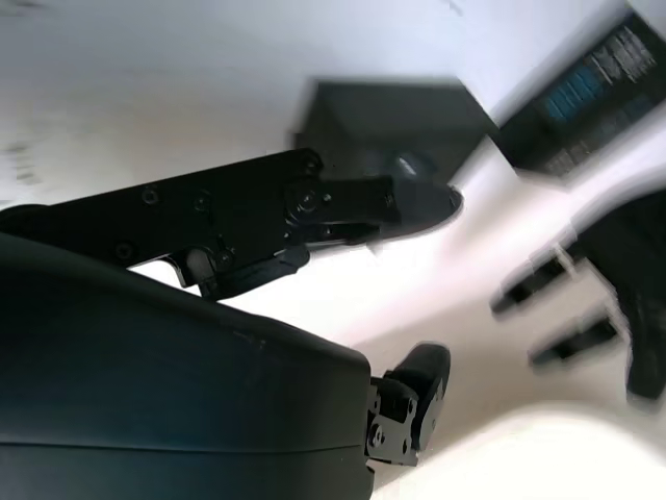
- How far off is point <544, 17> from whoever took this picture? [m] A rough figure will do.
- 0.19 m.
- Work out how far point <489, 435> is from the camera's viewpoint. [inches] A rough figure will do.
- 27 in.
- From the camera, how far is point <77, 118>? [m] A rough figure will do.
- 0.14 m.
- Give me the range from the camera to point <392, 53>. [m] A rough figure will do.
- 0.17 m.
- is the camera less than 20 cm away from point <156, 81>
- Yep.
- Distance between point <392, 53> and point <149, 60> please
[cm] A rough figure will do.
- 10 cm.
